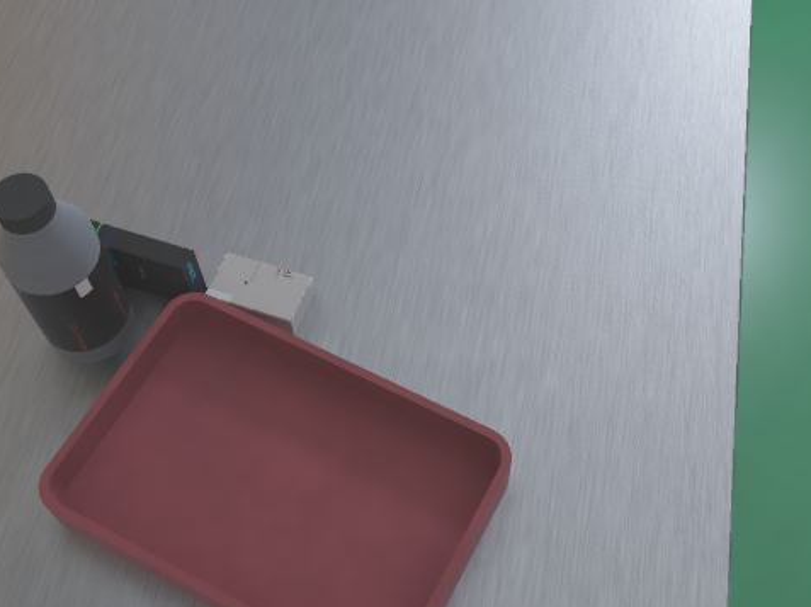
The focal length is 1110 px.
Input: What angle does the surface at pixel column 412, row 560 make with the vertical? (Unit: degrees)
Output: 90
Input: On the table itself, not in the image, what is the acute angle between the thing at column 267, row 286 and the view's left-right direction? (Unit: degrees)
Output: 20
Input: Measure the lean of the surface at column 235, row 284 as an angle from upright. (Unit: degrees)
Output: 90
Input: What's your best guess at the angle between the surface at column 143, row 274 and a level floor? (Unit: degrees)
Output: 90
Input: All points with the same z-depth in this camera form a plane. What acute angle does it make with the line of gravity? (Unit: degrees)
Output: 60
